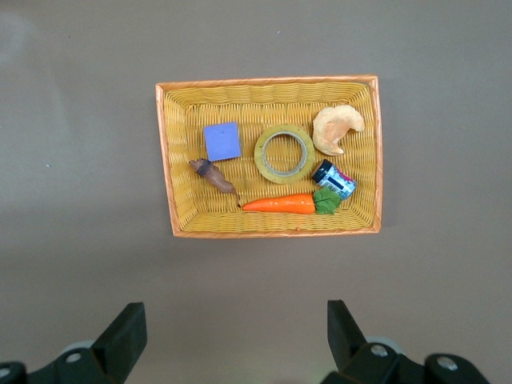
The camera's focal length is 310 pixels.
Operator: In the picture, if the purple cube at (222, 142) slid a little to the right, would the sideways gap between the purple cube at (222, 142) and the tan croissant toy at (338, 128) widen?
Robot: no
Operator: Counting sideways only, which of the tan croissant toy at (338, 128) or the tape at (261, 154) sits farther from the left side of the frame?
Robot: the tan croissant toy
